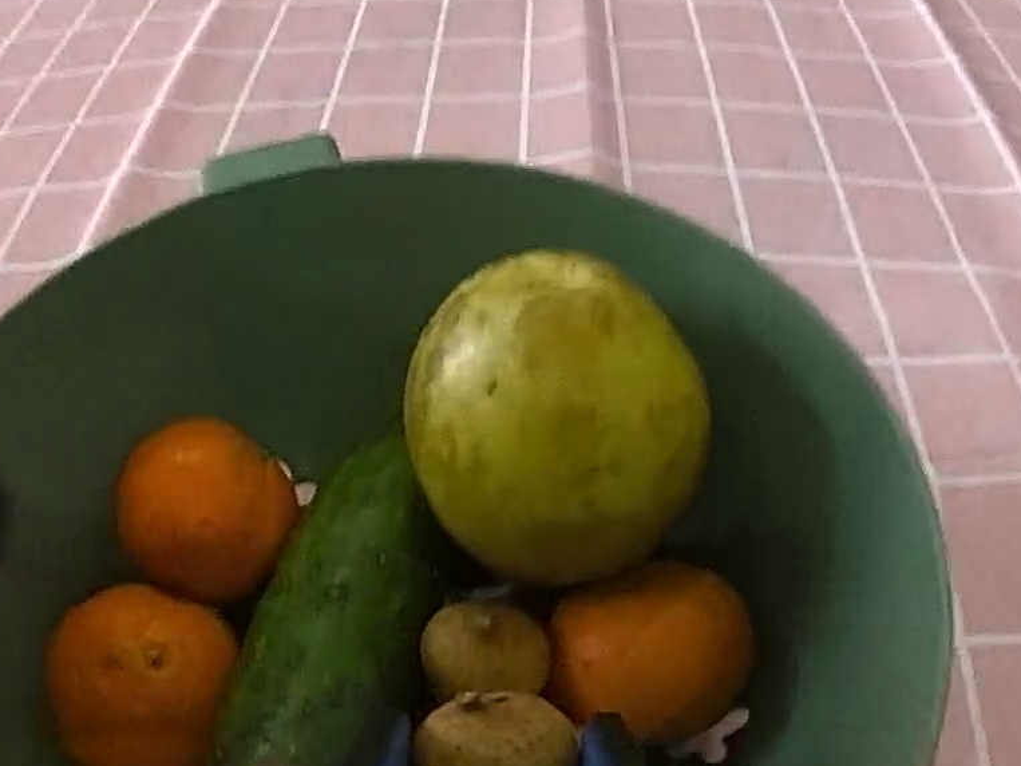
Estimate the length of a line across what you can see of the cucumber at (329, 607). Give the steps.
True size ≈ 3.3 cm
Opposite edges: (266, 588), (419, 635)
Size in pixels = sqrt((419 - 266)^2 + (635 - 588)^2) = 160 px
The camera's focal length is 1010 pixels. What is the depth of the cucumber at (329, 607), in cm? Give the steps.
Distance from the camera = focal length * true size / size in pixels = 1010 * 3.3 / 160 = 20.8 cm
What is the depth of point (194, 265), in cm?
21.5
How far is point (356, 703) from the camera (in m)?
0.184
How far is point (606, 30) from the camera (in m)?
0.398
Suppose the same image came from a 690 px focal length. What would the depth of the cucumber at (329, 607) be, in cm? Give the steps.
Distance from the camera = focal length * true size / size in pixels = 690 * 3.3 / 160 = 14.2 cm
